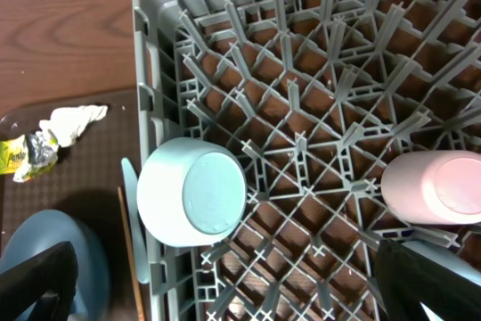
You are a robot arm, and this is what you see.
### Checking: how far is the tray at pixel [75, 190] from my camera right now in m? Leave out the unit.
0.430

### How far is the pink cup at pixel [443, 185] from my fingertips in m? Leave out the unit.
0.214

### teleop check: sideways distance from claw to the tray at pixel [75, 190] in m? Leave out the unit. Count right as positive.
-0.230

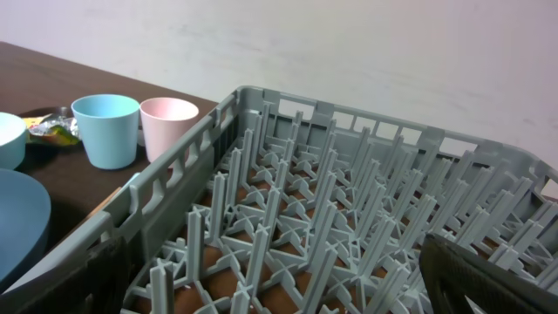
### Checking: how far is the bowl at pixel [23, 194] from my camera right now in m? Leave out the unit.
0.266

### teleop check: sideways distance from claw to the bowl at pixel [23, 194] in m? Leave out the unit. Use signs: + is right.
-0.240

